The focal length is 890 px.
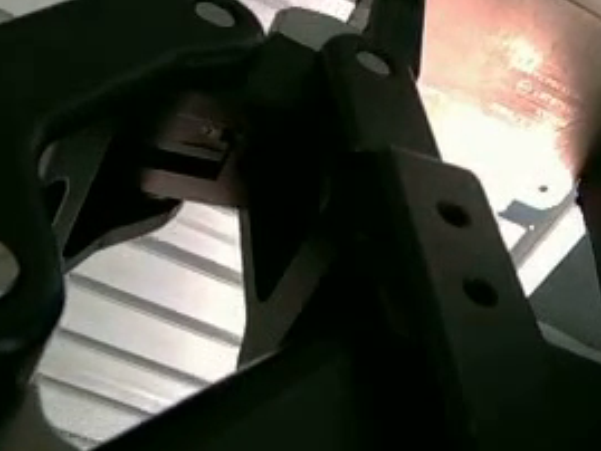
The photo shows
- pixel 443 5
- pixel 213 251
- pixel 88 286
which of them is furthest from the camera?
pixel 88 286

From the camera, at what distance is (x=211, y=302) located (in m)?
0.44

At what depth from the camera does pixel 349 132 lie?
0.10m

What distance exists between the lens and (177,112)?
0.10 m

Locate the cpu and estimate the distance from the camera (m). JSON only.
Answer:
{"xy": [519, 77], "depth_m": 0.141}

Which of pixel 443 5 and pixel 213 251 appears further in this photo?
pixel 213 251

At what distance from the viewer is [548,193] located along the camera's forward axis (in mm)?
156

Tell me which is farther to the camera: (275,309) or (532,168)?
(532,168)

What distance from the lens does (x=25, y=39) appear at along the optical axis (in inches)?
3.61

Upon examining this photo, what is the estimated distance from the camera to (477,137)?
0.15 m

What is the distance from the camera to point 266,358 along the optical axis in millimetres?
78

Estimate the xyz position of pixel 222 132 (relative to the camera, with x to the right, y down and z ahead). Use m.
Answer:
(-0.009, -0.011, 0.110)

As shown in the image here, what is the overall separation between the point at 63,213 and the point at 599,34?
8.5cm

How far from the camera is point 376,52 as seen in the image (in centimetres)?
11.0

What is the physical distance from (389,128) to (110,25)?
3.2cm

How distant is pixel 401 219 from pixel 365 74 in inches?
1.13

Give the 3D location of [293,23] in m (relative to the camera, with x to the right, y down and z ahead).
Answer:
(-0.001, -0.027, 0.120)
